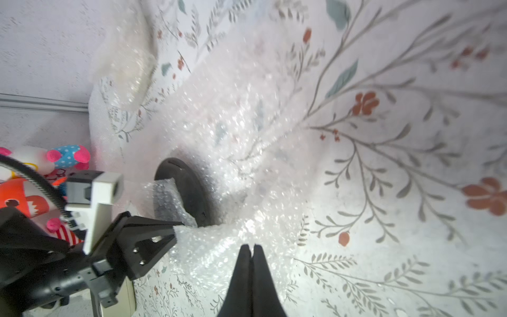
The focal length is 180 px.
In image space from the wrist cam, does the gripper go up or down toward the bubble wrap @ (226, 124)? Tell me briefly.
Up in the wrist-cam view.

I need to line up with the bubble wrap @ (226, 124). How far sideways? Tell me briefly.
3 centimeters to the left to line up with the bubble wrap @ (226, 124).

